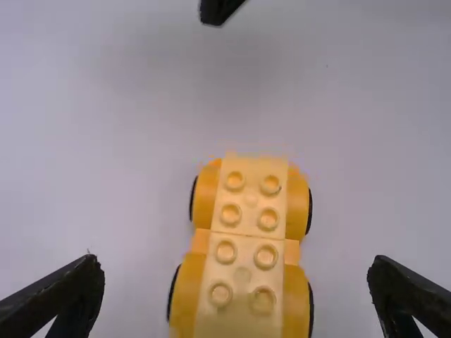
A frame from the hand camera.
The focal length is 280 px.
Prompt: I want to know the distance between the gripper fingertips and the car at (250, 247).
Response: 2.3 cm.

